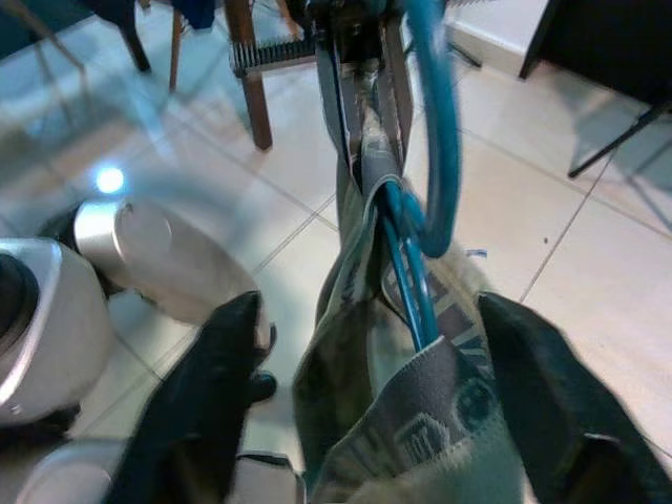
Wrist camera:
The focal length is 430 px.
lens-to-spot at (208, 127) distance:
124.3 cm
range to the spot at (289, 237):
102.6 cm
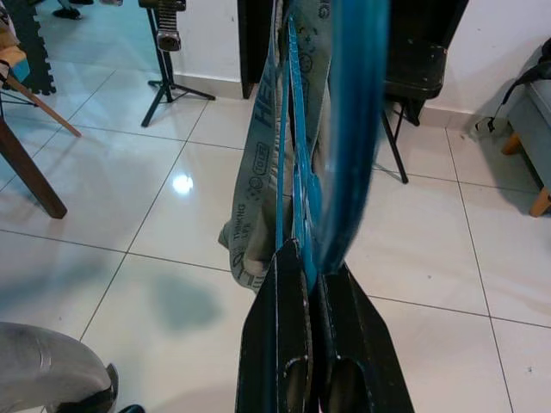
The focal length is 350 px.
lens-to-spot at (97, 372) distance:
49.5 cm
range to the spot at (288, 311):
6.9 cm
